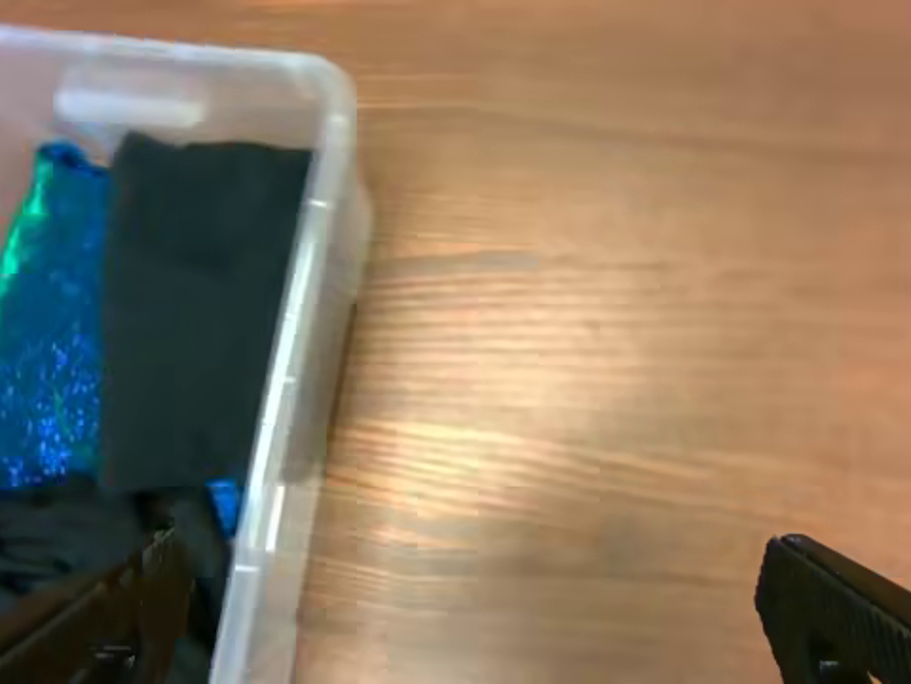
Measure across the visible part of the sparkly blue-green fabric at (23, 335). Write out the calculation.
Actual span ~ 21.6 cm
Edges: (13, 488), (37, 152)
Span in pixels = sqrt((37 - 13)**2 + (488 - 152)**2) = 337 px
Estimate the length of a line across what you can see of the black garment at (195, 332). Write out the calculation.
Actual span ~ 19.5 cm
Edges: (182, 484), (212, 146)
Span in pixels = sqrt((212 - 182)**2 + (484 - 146)**2) = 339 px
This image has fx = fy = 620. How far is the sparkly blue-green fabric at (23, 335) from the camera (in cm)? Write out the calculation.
Distance from the camera = focal length * actual span / span in pixels = 620 * 21.6 / 337 = 39.7 cm
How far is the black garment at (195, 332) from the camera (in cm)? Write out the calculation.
Distance from the camera = focal length * actual span / span in pixels = 620 * 19.5 / 339 = 35.7 cm
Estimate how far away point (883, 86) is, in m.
0.416
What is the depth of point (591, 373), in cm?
39.6
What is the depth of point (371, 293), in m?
0.416
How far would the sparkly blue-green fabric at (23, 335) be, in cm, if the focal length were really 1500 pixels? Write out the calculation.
Distance from the camera = focal length * actual span / span in pixels = 1500 * 21.6 / 337 = 96.1 cm
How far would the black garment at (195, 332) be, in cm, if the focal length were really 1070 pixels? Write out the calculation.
Distance from the camera = focal length * actual span / span in pixels = 1070 * 19.5 / 339 = 61.5 cm
